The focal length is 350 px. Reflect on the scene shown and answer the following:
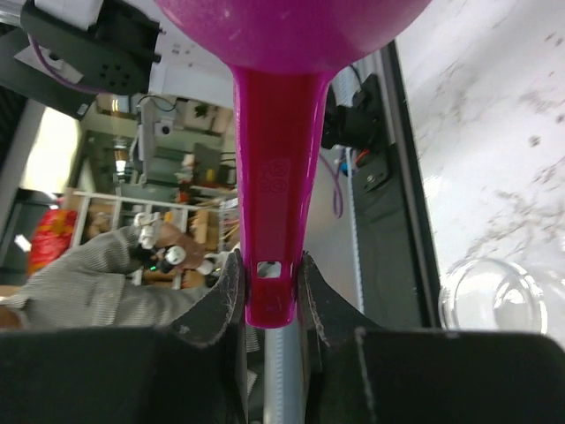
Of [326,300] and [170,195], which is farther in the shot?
[170,195]

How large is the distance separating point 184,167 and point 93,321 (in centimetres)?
368.1

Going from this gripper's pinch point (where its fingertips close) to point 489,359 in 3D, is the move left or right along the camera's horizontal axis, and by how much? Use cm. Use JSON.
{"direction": "right", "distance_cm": 2.1}

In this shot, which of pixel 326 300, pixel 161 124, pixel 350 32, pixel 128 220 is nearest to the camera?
pixel 350 32

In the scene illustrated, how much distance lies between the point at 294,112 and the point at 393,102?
495 mm

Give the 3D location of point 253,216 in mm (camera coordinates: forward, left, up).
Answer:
(104, 8, -1)

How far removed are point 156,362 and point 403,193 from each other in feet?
1.559

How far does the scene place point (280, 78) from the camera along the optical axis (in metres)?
0.075

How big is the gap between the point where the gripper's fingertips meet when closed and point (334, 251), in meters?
0.498

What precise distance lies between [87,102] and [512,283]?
832 millimetres

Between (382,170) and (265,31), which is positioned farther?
(382,170)

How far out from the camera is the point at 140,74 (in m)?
0.405

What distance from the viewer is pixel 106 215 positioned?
354.6 cm

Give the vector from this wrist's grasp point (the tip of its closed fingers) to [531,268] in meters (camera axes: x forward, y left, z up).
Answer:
(0.146, -0.219, -0.027)

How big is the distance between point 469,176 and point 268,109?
357 millimetres

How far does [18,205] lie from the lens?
370.1 cm

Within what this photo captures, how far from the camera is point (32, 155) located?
395.8cm

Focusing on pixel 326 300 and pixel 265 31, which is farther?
pixel 326 300

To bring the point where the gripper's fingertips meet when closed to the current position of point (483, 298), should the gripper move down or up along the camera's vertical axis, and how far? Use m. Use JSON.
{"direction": "down", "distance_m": 0.063}

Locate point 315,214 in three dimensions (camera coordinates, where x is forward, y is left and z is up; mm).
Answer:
(735, -73, -3)

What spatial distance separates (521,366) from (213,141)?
4745 mm

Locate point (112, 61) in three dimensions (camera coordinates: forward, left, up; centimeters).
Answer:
(38.6, 19.0, 17.1)

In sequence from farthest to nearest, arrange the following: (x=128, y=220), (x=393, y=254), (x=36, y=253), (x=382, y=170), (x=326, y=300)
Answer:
(x=128, y=220)
(x=36, y=253)
(x=382, y=170)
(x=393, y=254)
(x=326, y=300)

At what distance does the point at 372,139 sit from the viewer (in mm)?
537

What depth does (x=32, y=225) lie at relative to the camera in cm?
365.5

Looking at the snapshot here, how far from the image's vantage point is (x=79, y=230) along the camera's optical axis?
11.150 ft

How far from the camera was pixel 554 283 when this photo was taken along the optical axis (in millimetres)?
276
